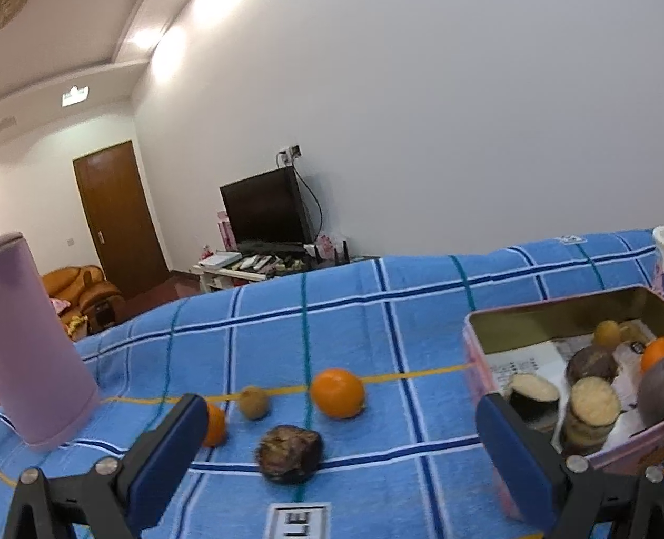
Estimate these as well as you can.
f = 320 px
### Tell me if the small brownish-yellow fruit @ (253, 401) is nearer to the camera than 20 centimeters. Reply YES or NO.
NO

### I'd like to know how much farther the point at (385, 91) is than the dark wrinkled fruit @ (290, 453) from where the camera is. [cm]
110.2 centimeters

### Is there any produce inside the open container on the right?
Yes, the container holds several pieces of produce.

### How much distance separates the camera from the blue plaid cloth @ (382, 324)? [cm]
28.6 centimeters

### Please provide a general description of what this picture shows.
A gripper is positioned over a blue plaid cloth holding several pieces of produce and an open container, with a room containing a screen and a door in the background.

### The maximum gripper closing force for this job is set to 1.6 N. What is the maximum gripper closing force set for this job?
1.6 N

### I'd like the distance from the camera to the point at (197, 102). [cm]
227.7 centimeters

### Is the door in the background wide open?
No, it is closed.

